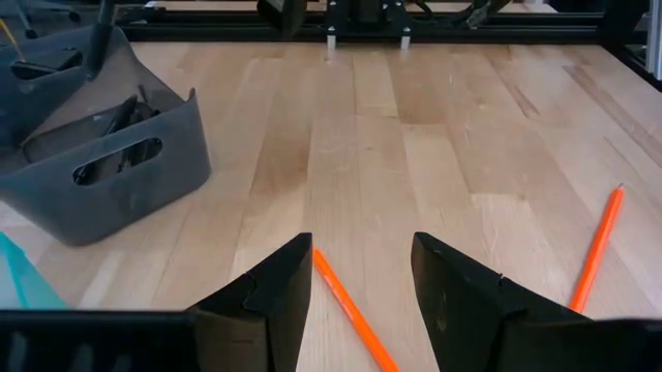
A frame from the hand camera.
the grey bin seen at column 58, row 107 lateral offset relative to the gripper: left by 30.1 centimetres
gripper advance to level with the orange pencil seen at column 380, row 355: 5.4 centimetres
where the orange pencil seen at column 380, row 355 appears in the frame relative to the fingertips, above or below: below
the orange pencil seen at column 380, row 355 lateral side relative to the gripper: right
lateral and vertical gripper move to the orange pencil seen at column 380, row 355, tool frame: right by 1.7 centimetres and down by 10.3 centimetres
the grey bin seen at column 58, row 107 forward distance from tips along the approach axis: 25.9 centimetres
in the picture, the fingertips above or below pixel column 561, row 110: below
